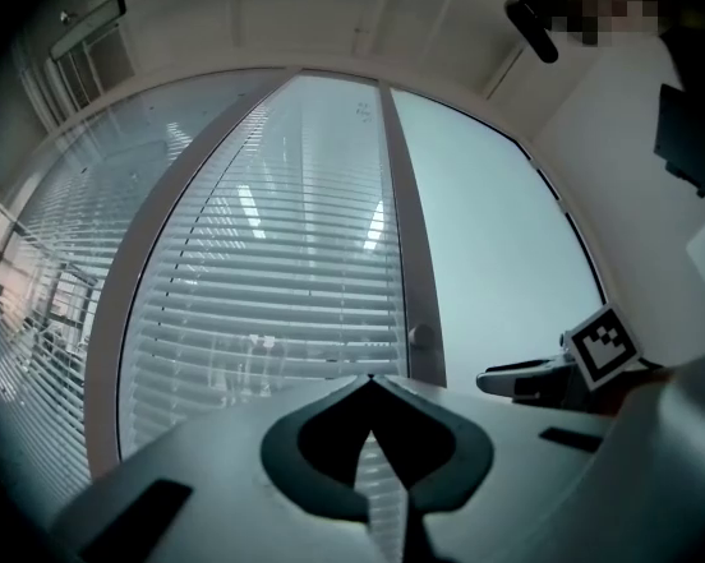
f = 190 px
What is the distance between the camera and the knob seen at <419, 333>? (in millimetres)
Around 227 mm.
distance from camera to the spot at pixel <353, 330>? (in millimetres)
Approximately 239 mm.
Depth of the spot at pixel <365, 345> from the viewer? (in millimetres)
It's 232 mm away.
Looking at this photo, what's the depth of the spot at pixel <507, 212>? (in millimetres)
The depth is 421 mm.
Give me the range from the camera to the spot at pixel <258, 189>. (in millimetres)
Close to 305 mm.
